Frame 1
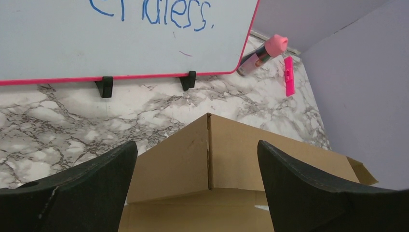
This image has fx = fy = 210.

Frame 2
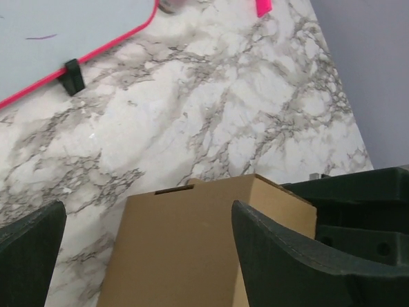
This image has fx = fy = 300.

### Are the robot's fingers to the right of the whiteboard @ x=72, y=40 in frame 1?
Yes.

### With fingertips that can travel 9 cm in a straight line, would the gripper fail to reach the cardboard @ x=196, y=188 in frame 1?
No.

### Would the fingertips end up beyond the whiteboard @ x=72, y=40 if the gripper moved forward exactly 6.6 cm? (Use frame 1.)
No.

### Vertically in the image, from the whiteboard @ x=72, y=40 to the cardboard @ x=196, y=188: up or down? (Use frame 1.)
Down.

